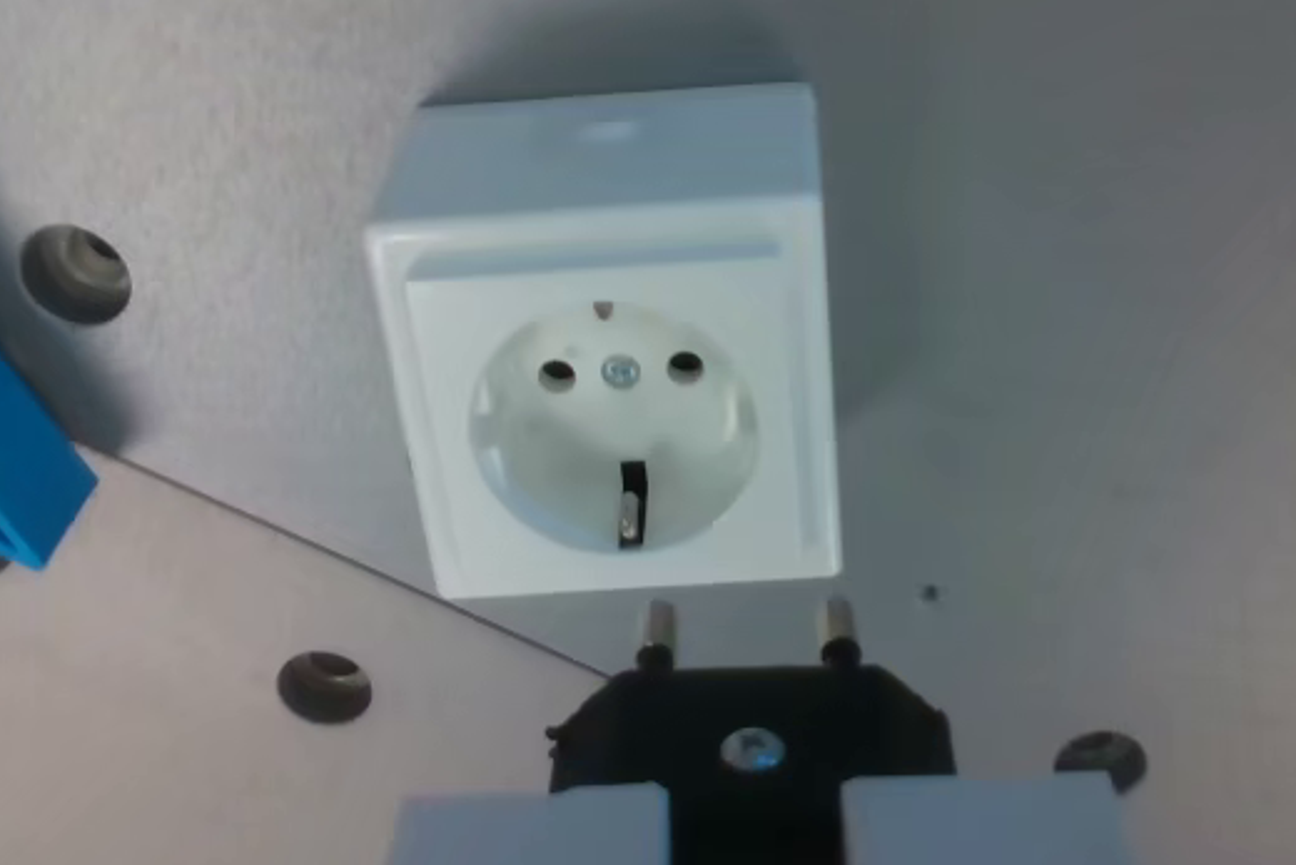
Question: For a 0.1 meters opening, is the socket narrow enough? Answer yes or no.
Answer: Yes

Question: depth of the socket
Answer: 0.196 meters

